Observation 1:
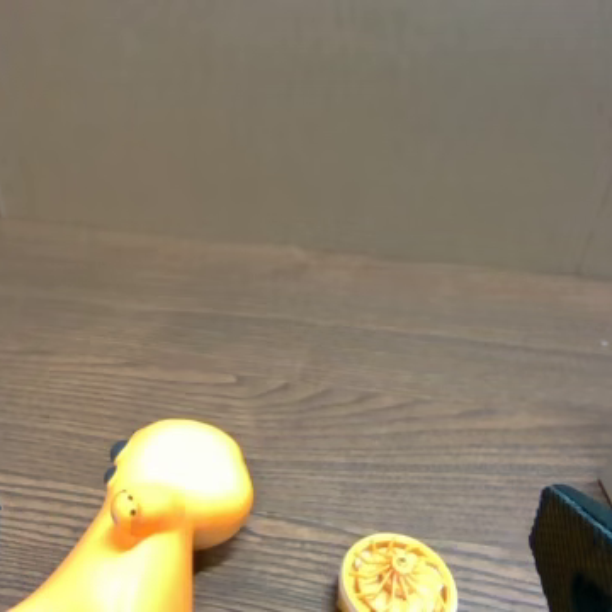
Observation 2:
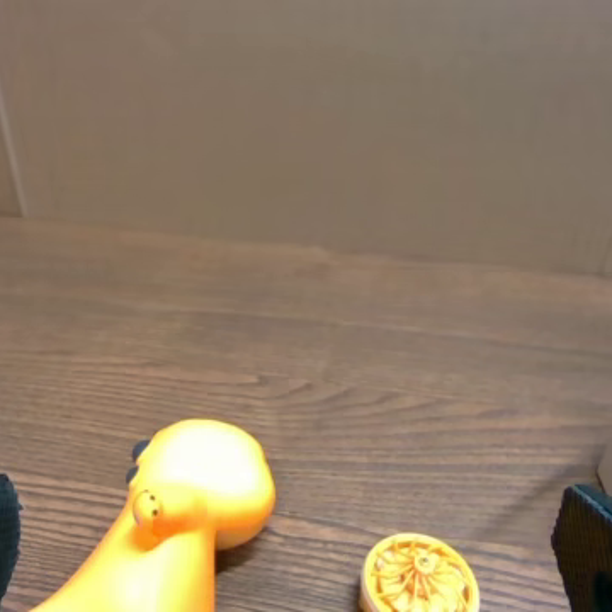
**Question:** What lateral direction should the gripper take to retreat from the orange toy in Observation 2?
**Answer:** Right.

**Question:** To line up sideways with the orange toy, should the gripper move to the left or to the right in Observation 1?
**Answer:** Left.

